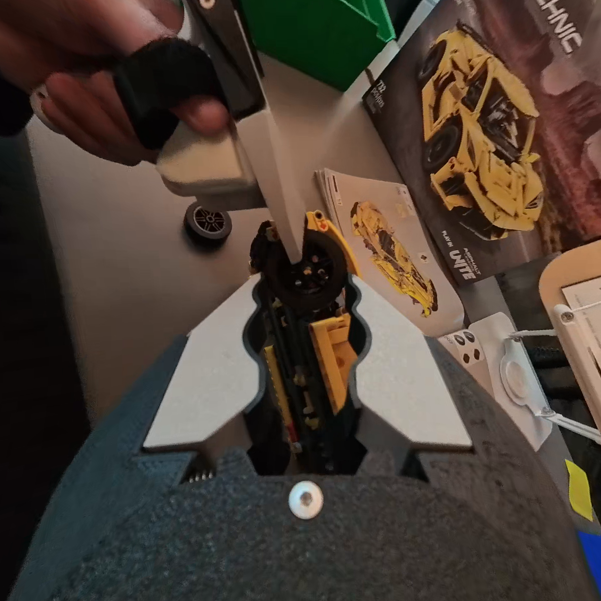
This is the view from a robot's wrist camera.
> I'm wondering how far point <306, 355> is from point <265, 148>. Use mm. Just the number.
122
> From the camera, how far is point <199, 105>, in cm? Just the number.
11.9
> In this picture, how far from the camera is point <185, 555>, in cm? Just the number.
4.3
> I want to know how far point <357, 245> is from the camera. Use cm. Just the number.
37.9
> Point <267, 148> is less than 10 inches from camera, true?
Yes.
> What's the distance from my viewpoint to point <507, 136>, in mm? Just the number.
374
